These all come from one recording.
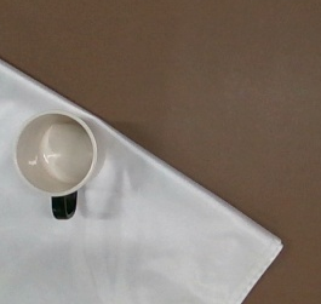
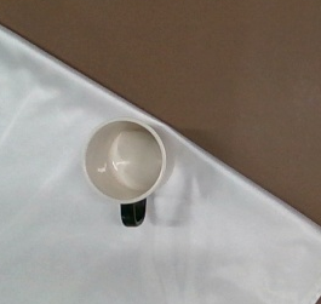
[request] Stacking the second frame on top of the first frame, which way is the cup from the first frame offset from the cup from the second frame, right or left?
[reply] left
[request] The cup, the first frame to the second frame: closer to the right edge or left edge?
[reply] right edge
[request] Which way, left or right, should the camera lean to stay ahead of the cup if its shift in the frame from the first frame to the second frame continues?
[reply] right
